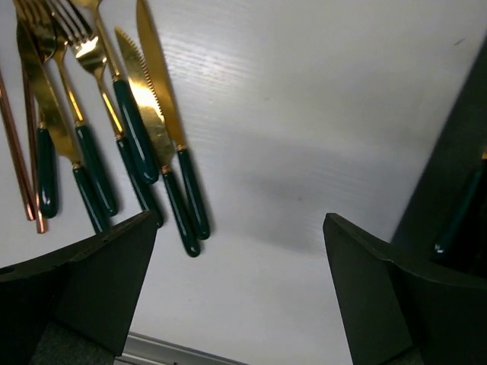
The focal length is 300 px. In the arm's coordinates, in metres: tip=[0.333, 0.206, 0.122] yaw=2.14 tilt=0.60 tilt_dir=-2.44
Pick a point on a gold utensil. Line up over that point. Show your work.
Gold utensil: pixel (141, 84)
Spot straight below the gripper: (254, 170)
Offset right in the image ≈ -0.088 m
Offset up in the image ≈ 0.068 m
Image right, in the arm's axes = (cos(yaw), sin(yaw)) = (cos(2.14), sin(2.14)) = (-0.539, 0.842)
Image up, in the arm's axes = (-sin(yaw), cos(yaw)) = (-0.842, -0.539)
Move = offset right × image right + offset up × image up = -0.088 × (-0.539, 0.842) + 0.068 × (-0.842, -0.539) = (-0.010, -0.111) m
Target = tip + move = (0.333, 0.206) + (-0.010, -0.111) = (0.323, 0.095) m
Length of the move = √((-0.010)² + (-0.111)²) = 0.111 m
Lined up to begin with (within 0.02 m)? 0.111 ≥ 0.02, so no
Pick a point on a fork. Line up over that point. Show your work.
Fork: pixel (55, 43)
Spot straight below the gripper: (254, 170)
Offset right in the image ≈ -0.152 m
Offset up in the image ≈ 0.098 m
Image right, in the arm's axes = (cos(yaw), sin(yaw)) = (cos(2.14), sin(2.14)) = (-0.539, 0.842)
Image up, in the arm's axes = (-sin(yaw), cos(yaw)) = (-0.842, -0.539)
Move = offset right × image right + offset up × image up = -0.152 × (-0.539, 0.842) + 0.098 × (-0.842, -0.539) = (-0.001, -0.181) m
Target = tip + move = (0.333, 0.206) + (-0.001, -0.181) = (0.332, 0.025) m
Length of the move = √((-0.001)² + (-0.181)²) = 0.181 m
Lined up to begin with (within 0.02 m)? 0.181 ≥ 0.02, so no
